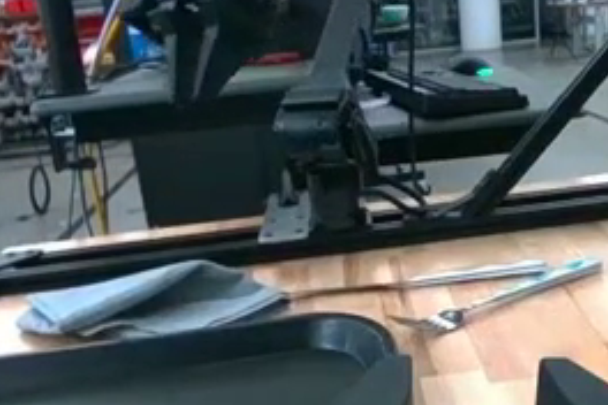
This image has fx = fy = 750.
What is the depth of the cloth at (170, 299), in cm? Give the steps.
Actual size ≈ 19.5 cm
Edges: (20, 329), (253, 283)
Size in the image = √((253 − 20)² + (329 − 283)²) = 237 px
Distance = focal length × actual size / size in the image = 750 × 19.5 / 237 = 61.7 cm
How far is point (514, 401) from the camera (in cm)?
46.9
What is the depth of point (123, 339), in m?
0.546
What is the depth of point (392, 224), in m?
0.753
